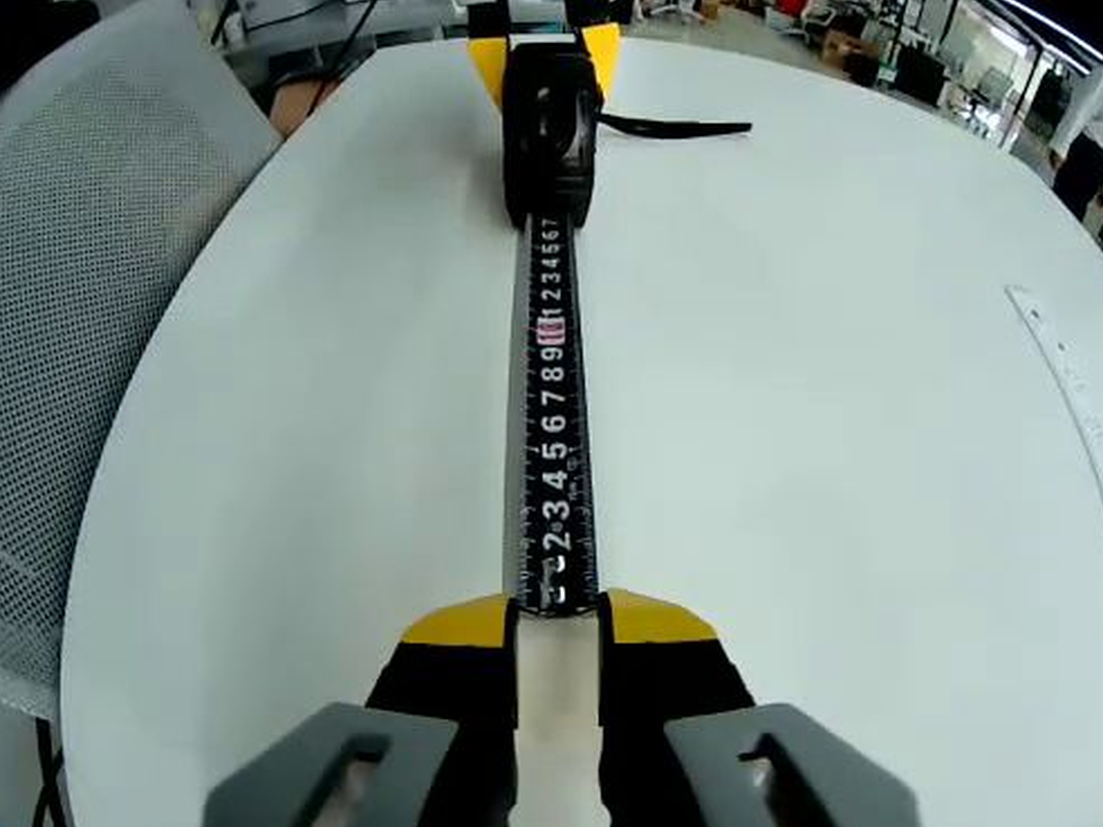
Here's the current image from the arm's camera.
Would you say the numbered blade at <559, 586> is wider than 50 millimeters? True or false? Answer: false
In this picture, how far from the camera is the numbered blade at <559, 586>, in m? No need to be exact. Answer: approximately 0.13 meters
